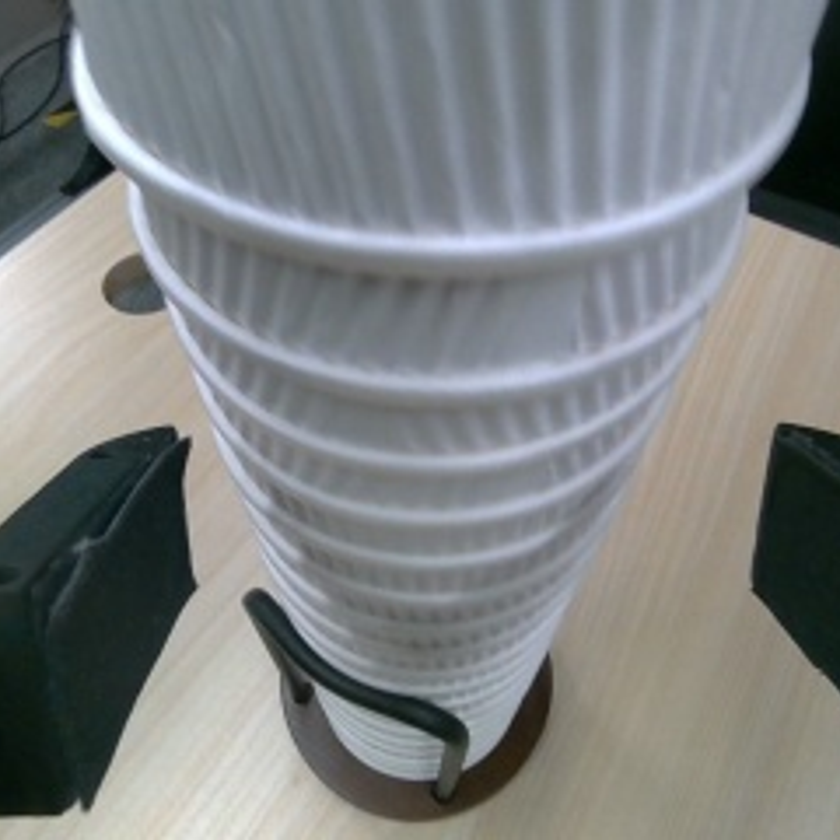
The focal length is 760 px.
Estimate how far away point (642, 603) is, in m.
0.331
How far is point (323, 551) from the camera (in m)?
0.120
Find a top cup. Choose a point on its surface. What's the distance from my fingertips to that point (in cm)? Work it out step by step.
Where the fingertips would meet: pixel (465, 470), depth ≈ 11.4 cm
Top cup: pixel (453, 117), depth ≈ 6.0 cm
Ahead = object depth - fingertip depth = 6.0 - 11.4 = -5.4 cm
Right of the fingertips ≈ -0.5 cm
Down from the fingertips ≈ -3.1 cm
Total distance = √(ahead² + right² + down²) = √((-5.4)² + (-0.5)² + (-3.1)²) = 6.2 cm
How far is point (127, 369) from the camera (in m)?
0.399
